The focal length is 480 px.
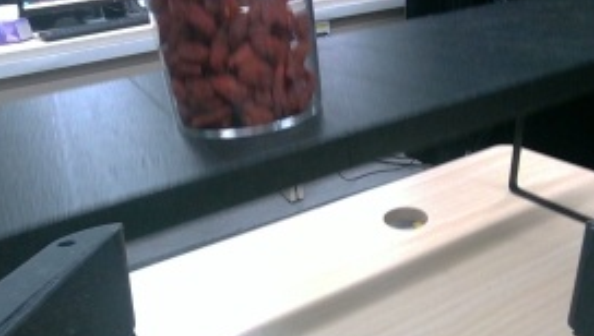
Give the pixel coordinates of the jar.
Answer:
(232, 33)

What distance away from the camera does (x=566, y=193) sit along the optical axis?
0.512 meters

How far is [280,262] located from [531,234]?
10.03 inches

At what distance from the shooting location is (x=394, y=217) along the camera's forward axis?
525mm

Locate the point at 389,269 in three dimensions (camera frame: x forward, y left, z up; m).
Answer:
(0.443, -0.089, -0.097)

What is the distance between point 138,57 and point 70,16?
1.403ft

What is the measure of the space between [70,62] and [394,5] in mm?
1113

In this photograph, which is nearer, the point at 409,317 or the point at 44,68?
the point at 409,317

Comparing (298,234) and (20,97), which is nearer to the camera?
(298,234)

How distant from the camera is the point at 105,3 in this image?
1.768m

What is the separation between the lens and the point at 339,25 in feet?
5.729

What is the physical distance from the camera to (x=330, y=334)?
1.230 feet

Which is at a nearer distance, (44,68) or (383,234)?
(383,234)

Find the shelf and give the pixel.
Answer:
(459, 62)

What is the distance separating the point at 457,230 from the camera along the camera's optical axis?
486mm

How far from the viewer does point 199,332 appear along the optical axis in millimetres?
396

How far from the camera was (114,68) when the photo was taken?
1.520 meters

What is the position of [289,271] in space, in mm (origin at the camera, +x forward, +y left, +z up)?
(461, 7, -102)

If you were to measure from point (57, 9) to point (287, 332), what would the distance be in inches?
67.41
